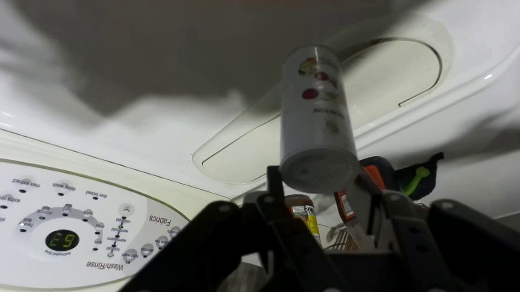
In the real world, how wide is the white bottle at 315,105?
about 38 millimeters
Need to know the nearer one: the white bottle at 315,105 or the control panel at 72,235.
the white bottle
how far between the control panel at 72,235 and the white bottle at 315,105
about 343 millimeters
